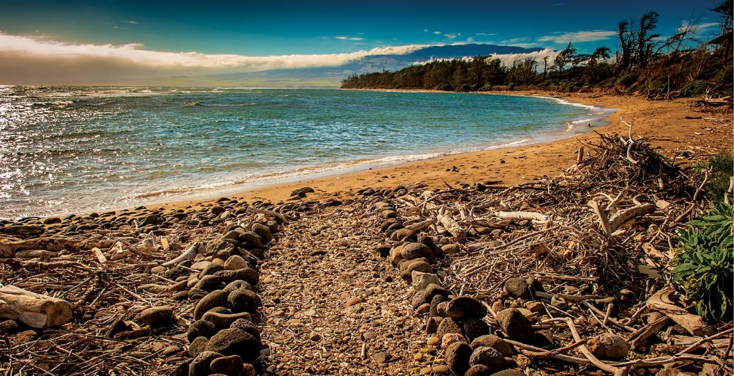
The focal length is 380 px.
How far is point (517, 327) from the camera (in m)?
2.881
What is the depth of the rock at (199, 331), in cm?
303.1
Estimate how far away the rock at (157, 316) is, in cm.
328.9
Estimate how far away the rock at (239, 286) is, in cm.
374.4
